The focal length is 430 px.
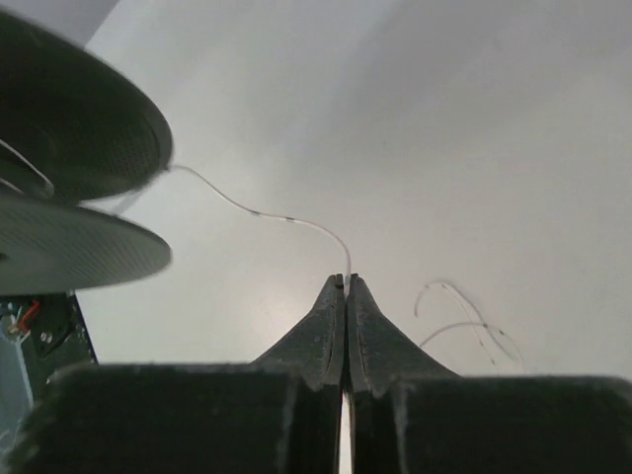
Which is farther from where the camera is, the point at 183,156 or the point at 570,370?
the point at 183,156

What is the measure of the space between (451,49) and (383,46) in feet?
0.205

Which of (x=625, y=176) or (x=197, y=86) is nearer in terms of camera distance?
(x=625, y=176)

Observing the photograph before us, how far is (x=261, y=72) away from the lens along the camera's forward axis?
440 mm

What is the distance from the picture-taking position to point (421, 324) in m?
0.318

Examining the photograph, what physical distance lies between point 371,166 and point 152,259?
7.95 inches

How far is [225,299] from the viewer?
42.2 cm

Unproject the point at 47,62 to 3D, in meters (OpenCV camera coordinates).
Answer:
(-0.105, -0.069, 0.175)

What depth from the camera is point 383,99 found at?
36.1 cm

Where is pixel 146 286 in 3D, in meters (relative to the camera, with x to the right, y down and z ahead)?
(-0.186, 0.055, 0.486)

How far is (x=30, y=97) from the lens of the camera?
0.628 ft

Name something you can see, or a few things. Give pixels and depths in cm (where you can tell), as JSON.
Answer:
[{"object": "spool", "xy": [38, 128], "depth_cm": 21.0}, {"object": "cord", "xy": [290, 219]}]

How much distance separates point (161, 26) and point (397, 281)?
439 millimetres

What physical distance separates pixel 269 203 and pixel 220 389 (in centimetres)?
38.2

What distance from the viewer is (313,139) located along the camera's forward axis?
394mm

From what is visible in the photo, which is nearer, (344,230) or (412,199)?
(412,199)

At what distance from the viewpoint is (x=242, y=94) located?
0.449 meters

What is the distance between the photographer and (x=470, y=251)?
1.003ft
